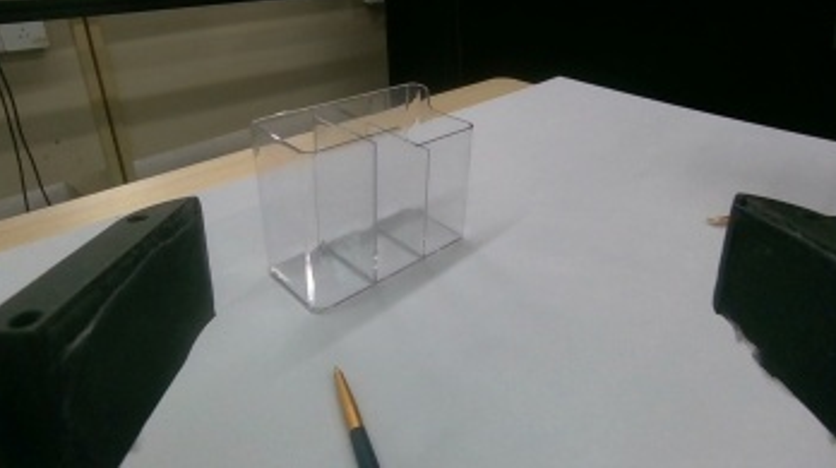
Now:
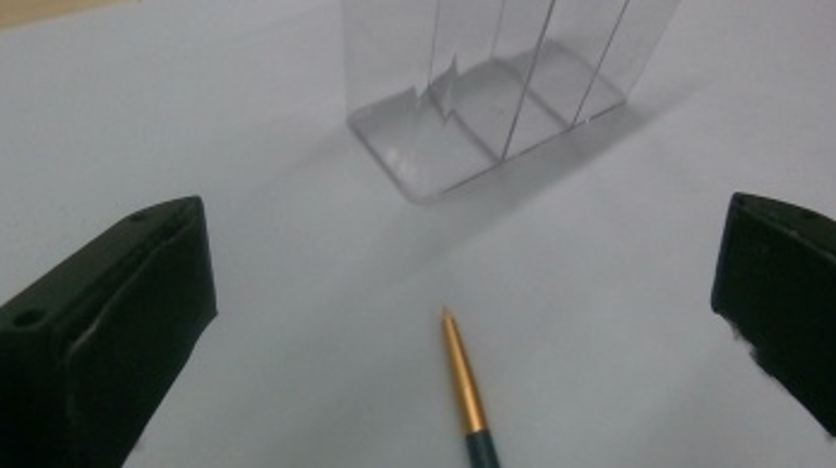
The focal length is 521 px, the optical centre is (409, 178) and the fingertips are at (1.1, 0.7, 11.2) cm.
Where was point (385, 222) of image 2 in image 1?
[296, 327]
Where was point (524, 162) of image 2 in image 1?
[393, 280]
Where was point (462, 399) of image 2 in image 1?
[346, 412]
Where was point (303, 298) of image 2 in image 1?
[240, 377]
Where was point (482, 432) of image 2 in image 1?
[360, 428]
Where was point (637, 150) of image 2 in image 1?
[472, 264]
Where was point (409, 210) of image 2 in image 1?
[313, 318]
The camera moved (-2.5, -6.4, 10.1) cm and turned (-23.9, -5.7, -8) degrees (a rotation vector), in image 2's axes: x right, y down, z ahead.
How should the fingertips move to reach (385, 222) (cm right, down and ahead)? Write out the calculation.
In image 1: (296, 327)
Lens distortion: small
Corrected for the turn = (296, 327) rotated by (23.9, 5.7, 8) degrees = (348, 92)
Shift in y = 92 - 222 = -130 px
Pixels from centre = 92 - 178 = -86 px
Depth = (focal length × move down - pixels from centre × move ahead) / shift = (521 × (-6.4) - (-86) × 10.1) / (-130) = (-3334.4 - (-868.6)) / (-130) = -2465.8 / (-130) = 19.0 cm
Right of the camera = (x - centre x) × depth / focal length = (385 - 409) × 19.0 / 521 = -0.9 cm
Down from the camera = (y - centre y) × depth / focal length = (222 - 178) × 19.0 / 521 = 1.6 cm
Offset = (right, down, depth) - fingertips = (-0.9, 1.6, 19.0) - (1.1, 0.7, 11.2) = (-2.0, 0.9, 7.8) cm
If I closed now, would that point be between the fingertips? no
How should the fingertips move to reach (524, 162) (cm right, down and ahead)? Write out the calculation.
In image 1: (393, 280)
Lens distortion: small
Corrected for the turn = (393, 280) rotated by (23.9, 5.7, 8) degrees = (447, 60)
Shift in y = 60 - 162 = -102 px
Pixels from centre = 60 - 178 = -118 px
Depth = (focal length × move down - pixels from centre × move ahead) / shift = (521 × (-6.4) - (-118) × 10.1) / (-102) = (-3334.4 - (-1191.8)) / (-102) = -2142.6 / (-102) = 21.0 cm
Right of the camera = (x - centre x) × depth / focal length = (524 - 409) × 21.0 / 521 = 4.6 cm
Down from the camera = (y - centre y) × depth / focal length = (162 - 178) × 21.0 / 521 = -0.6 cm
Offset = (right, down, depth) - fingertips = (4.6, -0.6, 21.0) - (1.1, 0.7, 11.2) = (3.5, -1.3, 9.8) cm
If I closed now, would that point be between the fingertips? no
